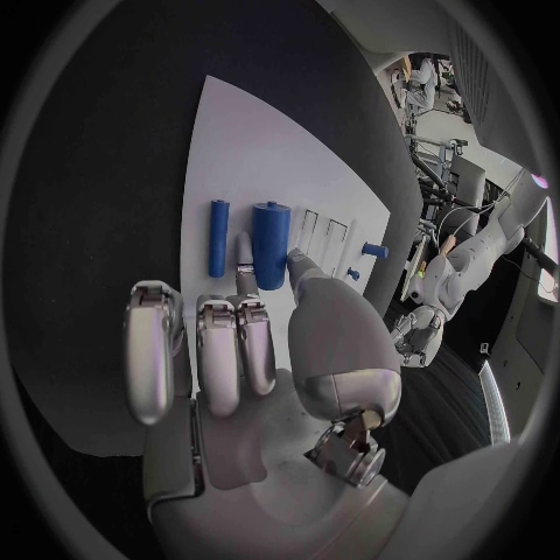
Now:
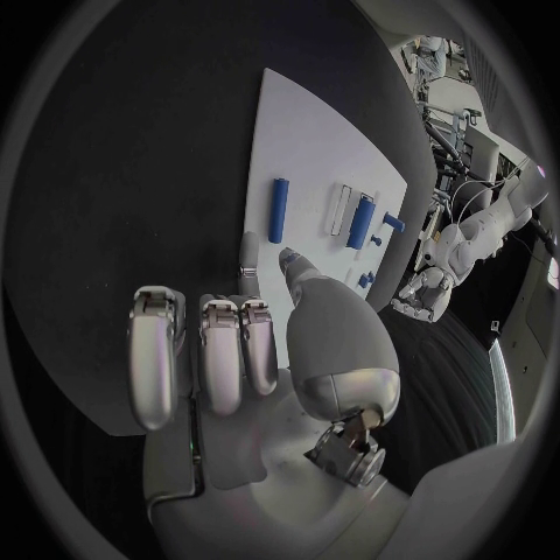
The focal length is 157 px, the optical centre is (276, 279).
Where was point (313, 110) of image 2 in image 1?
[268, 121]
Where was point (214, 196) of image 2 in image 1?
[146, 221]
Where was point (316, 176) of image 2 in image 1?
[272, 199]
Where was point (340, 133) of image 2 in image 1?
[304, 150]
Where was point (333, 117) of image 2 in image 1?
[295, 130]
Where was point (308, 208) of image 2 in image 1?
hidden
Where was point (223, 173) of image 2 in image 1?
[156, 195]
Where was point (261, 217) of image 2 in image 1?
[201, 247]
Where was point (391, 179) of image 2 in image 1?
[371, 206]
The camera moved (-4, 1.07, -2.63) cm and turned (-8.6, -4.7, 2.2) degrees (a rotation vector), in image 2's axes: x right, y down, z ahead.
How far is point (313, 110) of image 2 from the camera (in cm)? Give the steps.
In image 1: (268, 121)
Lens distortion: too large to triangulate
Estimated depth ≈ 11.9 cm
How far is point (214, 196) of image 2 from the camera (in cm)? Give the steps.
In image 1: (146, 221)
Lens distortion: too large to triangulate
Estimated depth ≈ 12.0 cm
